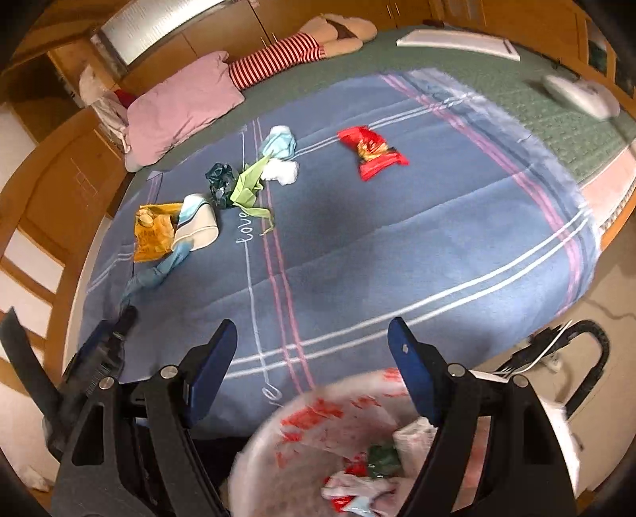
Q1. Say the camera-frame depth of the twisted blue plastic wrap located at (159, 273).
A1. 0.344 meters

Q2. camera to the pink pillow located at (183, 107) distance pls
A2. 0.695 meters

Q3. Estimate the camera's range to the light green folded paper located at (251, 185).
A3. 0.340 meters

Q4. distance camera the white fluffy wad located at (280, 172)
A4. 0.346 meters

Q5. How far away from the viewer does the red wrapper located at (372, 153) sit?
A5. 0.296 meters

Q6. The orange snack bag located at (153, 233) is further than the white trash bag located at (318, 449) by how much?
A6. 0.166 meters

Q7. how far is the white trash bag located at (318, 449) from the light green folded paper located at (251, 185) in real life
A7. 0.351 meters

